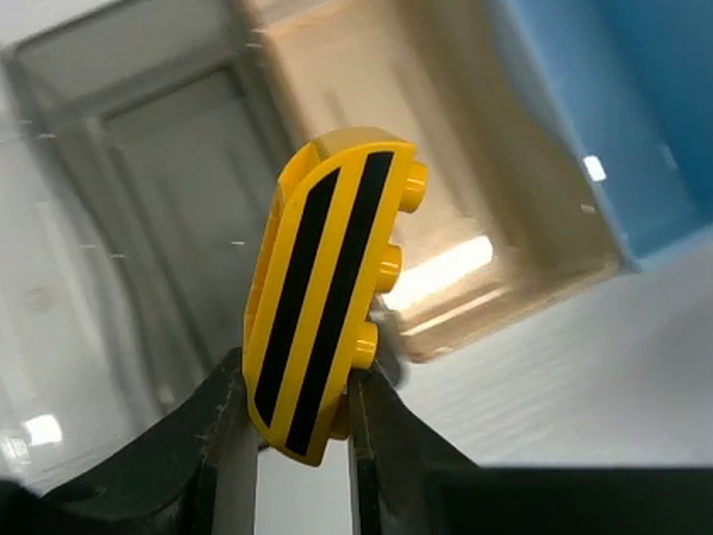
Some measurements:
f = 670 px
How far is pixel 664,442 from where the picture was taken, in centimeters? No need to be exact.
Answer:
29 centimeters
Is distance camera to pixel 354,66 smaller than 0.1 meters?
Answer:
nope
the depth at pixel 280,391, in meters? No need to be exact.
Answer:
0.12 meters
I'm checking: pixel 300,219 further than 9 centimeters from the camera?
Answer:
yep
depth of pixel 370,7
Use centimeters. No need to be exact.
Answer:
30 centimeters
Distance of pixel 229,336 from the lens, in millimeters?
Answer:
281 millimeters
